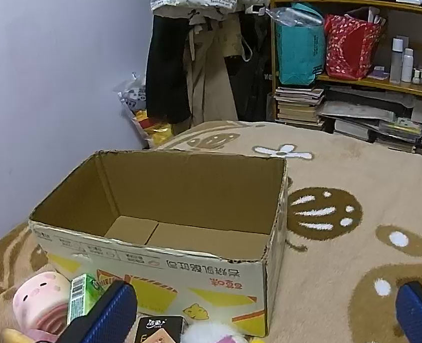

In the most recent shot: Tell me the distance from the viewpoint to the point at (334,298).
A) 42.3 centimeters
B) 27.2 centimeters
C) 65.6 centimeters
B
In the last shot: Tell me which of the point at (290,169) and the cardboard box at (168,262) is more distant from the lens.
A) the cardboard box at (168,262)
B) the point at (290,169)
B
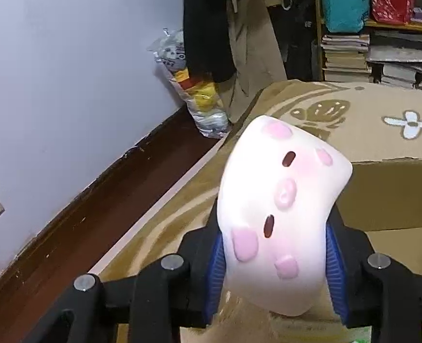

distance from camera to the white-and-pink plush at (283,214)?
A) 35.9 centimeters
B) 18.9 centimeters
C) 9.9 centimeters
C
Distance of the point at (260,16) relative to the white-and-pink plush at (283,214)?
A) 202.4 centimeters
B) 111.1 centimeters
B
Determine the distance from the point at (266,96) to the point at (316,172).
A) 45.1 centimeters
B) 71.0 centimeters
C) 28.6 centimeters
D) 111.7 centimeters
B
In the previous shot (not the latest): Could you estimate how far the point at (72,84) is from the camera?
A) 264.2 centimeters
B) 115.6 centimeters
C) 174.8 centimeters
B
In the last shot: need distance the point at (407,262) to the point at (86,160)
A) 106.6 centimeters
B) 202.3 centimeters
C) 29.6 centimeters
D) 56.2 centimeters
A
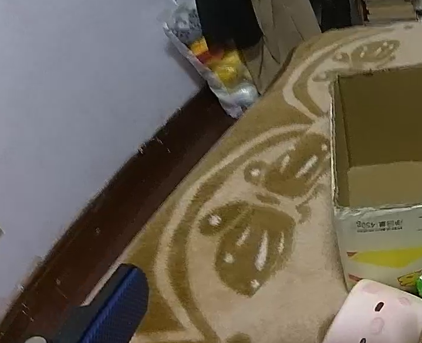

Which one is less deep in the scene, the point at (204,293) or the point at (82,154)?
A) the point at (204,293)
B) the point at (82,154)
A
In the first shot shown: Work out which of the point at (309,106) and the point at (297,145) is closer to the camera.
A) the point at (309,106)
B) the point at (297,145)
B
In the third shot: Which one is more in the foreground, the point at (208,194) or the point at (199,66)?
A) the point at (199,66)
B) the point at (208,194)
B
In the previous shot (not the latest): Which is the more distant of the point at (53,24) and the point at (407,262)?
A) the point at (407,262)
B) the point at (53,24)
B
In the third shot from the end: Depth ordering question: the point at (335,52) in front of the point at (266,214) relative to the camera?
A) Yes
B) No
B
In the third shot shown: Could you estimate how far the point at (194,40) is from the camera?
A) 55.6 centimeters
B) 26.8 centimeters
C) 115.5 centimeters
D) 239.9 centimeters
C
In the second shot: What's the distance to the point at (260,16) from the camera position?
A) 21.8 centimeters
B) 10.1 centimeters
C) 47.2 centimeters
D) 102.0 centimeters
D
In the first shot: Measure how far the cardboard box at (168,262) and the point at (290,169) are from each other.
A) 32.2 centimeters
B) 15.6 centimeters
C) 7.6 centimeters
A
